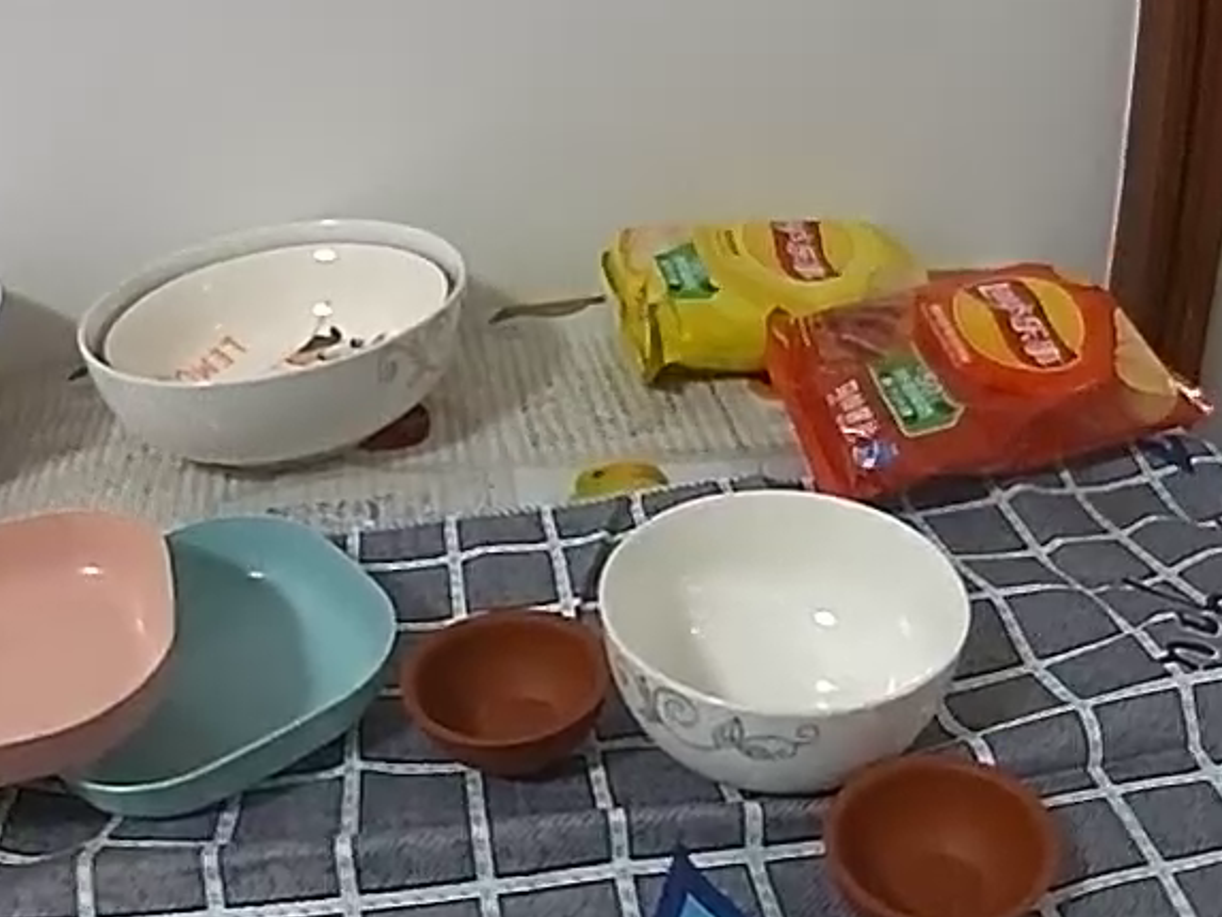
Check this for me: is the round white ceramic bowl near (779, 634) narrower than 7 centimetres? No.
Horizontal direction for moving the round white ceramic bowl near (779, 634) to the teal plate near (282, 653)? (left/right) left
